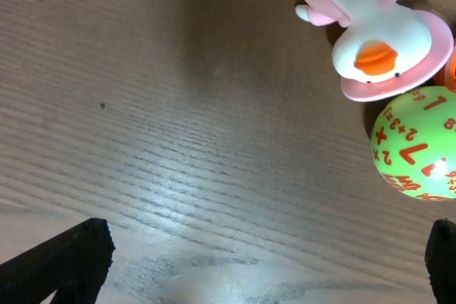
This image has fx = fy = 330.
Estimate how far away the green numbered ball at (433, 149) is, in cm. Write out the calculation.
True span ≈ 6.1 cm
Edges: (433, 86), (433, 199)
Span in the image = 199 - 86 = 113 px
Depth = focal length * true span / span in the image = 330 * 6.1 / 113 = 17.8 cm
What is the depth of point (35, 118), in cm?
20.3
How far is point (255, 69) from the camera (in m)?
0.21
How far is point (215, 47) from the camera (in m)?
0.21
